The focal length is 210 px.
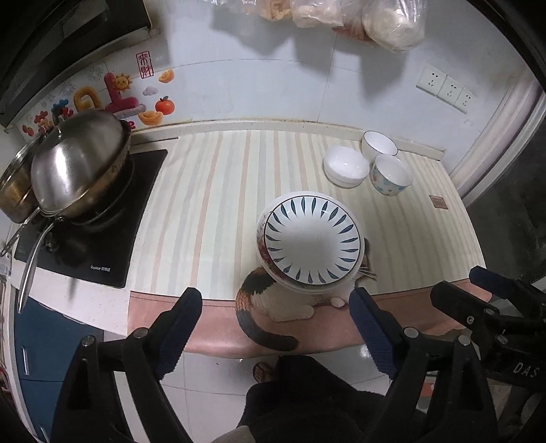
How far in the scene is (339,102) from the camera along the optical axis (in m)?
0.47

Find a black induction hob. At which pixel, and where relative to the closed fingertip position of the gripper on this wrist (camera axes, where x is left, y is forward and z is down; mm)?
(102, 234), offset (408, 244, -25)

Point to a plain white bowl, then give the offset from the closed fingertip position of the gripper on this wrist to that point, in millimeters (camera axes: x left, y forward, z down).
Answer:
[346, 166], offset (-177, 346, -193)

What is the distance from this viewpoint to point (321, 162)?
51.5 cm

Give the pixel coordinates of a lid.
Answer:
(75, 170)

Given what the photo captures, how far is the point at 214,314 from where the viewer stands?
0.33 metres

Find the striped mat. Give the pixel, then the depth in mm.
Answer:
[212, 204], 434 mm

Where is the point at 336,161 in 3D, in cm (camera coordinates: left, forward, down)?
(-15.0, 47.8, -17.0)

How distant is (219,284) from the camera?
356mm

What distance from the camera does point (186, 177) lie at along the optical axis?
0.47 metres

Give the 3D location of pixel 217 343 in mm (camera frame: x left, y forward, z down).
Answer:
(95, 307, 189)

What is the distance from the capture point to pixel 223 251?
38.6 centimetres

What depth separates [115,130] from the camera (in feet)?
1.02

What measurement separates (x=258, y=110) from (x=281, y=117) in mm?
69

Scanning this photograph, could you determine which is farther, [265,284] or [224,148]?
[224,148]

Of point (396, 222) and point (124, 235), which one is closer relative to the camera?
point (124, 235)

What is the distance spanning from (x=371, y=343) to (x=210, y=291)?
316 millimetres

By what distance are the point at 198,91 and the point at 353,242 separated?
523 mm

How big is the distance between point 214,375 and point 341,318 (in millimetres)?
886

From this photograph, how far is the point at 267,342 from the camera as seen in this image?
314mm

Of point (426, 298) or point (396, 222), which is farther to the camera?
point (396, 222)
